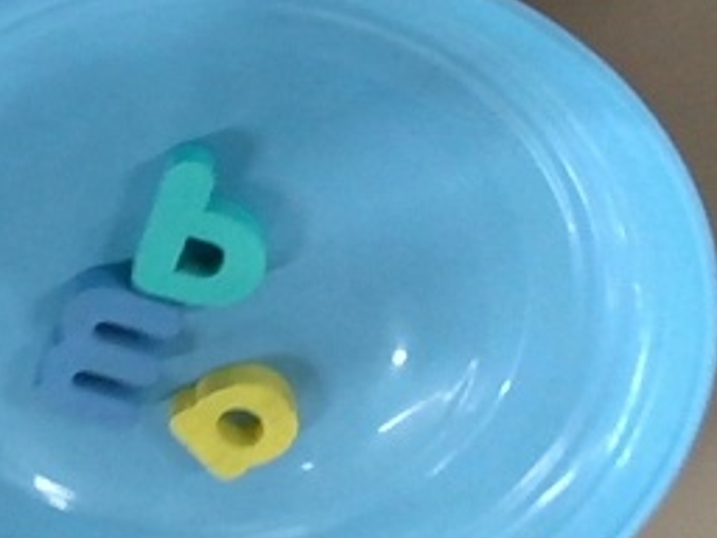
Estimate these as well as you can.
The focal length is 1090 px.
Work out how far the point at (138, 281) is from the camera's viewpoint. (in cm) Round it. 21cm
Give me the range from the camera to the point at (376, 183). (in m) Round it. 0.21m
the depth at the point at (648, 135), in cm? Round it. 19cm
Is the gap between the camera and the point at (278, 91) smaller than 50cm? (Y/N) Y
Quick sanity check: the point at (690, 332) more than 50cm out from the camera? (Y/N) N
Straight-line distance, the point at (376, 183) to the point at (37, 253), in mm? 69mm
